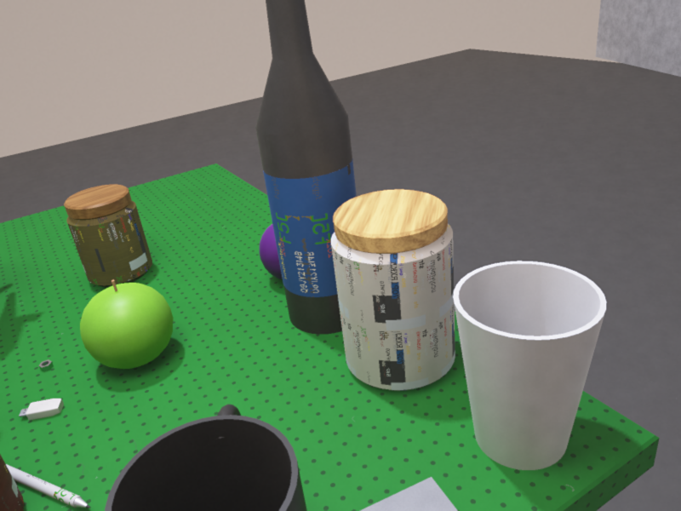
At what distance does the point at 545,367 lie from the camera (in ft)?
1.033

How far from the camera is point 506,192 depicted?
8.647 feet

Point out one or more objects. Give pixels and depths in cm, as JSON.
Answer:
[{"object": "mug", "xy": [212, 469], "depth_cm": 32.6}, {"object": "jar", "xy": [395, 287], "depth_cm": 39.4}, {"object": "cup", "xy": [526, 370], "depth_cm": 31.8}]

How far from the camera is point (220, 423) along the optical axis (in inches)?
12.28

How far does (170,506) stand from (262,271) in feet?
1.132

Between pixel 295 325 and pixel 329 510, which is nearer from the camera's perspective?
pixel 329 510

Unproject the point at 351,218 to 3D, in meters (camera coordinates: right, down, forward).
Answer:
(0.008, -0.026, 0.410)

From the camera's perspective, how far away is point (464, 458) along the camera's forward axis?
0.380 meters

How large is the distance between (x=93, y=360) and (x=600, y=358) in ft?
4.626

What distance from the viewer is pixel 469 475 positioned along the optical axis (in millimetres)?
368

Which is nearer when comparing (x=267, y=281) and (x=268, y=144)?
(x=268, y=144)

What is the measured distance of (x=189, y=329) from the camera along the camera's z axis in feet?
1.815

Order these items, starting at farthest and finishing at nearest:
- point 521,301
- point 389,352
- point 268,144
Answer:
point 268,144
point 389,352
point 521,301

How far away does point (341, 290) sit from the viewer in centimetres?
42.5

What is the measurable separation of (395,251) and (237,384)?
184mm

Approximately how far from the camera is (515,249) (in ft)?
7.047

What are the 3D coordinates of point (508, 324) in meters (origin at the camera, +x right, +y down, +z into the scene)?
(0.115, 0.047, 0.392)

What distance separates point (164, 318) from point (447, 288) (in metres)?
0.243
